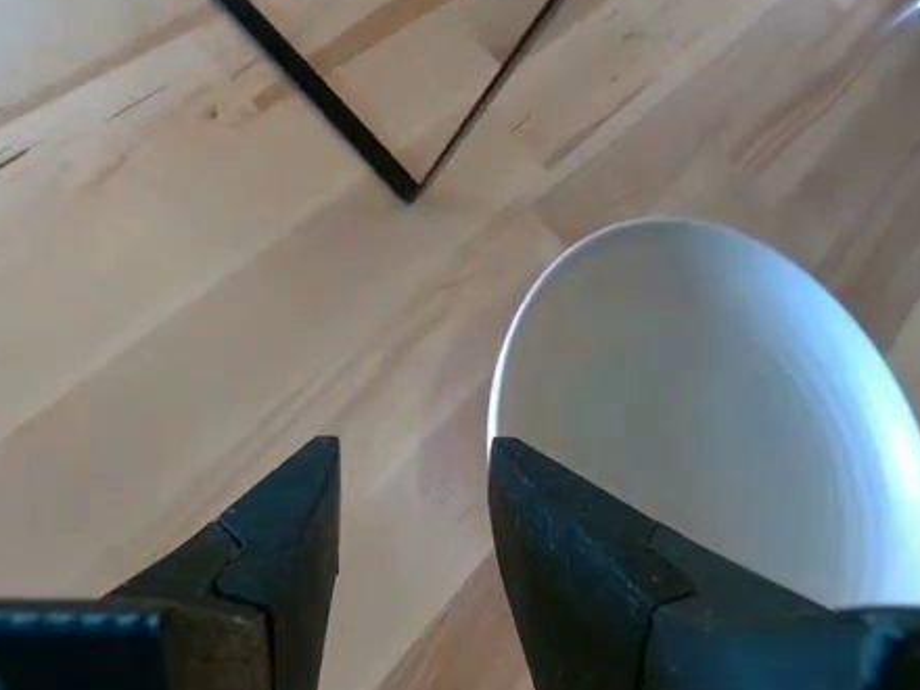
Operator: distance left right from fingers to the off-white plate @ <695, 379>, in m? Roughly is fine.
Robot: Roughly 0.13 meters right for the off-white plate @ <695, 379>.
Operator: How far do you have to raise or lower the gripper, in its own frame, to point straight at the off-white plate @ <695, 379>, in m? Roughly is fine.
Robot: For the arm to point straight at the off-white plate @ <695, 379>, its up/down shift in the tool frame is 0.06 meters down.
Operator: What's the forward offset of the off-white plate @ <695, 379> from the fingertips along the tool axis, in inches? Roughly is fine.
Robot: Something like 7 inches.
